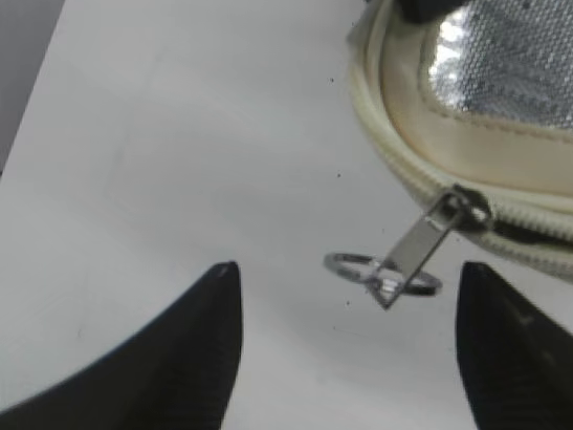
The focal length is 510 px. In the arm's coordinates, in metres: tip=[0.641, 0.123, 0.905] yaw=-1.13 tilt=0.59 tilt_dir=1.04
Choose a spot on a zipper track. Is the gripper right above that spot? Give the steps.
Zipper track: pixel (426, 180)
Where the gripper would land: (441, 265)
Offset right in the image ≈ 0.021 m, ignoring height (the point only appears left of the landing spot because of the viewpoint)
Offset up in the image ≈ 0.030 m
Image right, in the arm's axes = (cos(yaw), sin(yaw)) = (cos(-1.13), sin(-1.13)) = (0.427, -0.904)
Image up, in the arm's axes = (-sin(yaw), cos(yaw)) = (0.904, 0.427)
Move = offset right × image right + offset up × image up = 0.021 × (0.427, -0.904) + 0.030 × (0.904, 0.427) = (0.036, -0.006) m
New position = tip + move = (0.641, 0.123) + (0.036, -0.006) = (0.677, 0.117) m
Length of the move = √(0.036² + (-0.006)²) = 0.036 m
Lined up (within 0.02 m)? 0.036 ≥ 0.02, so no
